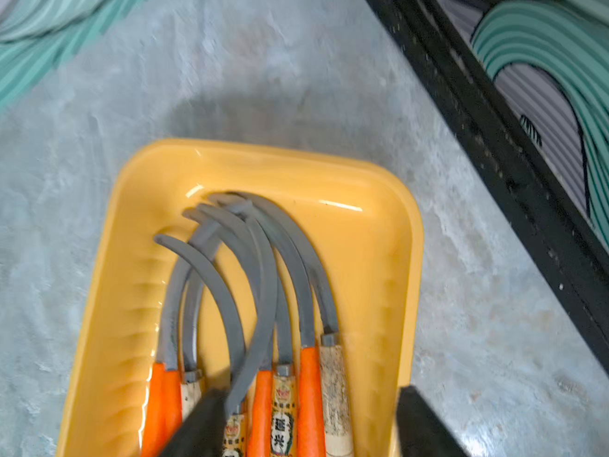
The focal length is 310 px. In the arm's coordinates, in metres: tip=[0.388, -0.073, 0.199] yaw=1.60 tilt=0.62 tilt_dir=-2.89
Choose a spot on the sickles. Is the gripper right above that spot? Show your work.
Sickles: at (275, 288)
Spot straight below the gripper: (340, 318)
Gap right in the image: about -0.056 m
Gap up in the image: about 0.024 m
Image right, in the arm's axes = (cos(yaw), sin(yaw)) = (cos(1.60), sin(1.60)) = (-0.029, 1.000)
Image up, in the arm's axes = (-sin(yaw), cos(yaw)) = (-1.000, -0.029)
Move = gap right * image right + gap up * image up = -0.056 * (-0.029, 1.000) + 0.024 * (-1.000, -0.029) = (-0.022, -0.057) m
Goal = tip + move = (0.388, -0.073) + (-0.022, -0.057) = (0.366, -0.130) m
Distance to move = sqrt((-0.022)^2 + (-0.057)^2) = 0.061 m
Lined up (within 0.02 m)? 0.061 >= 0.02, so no
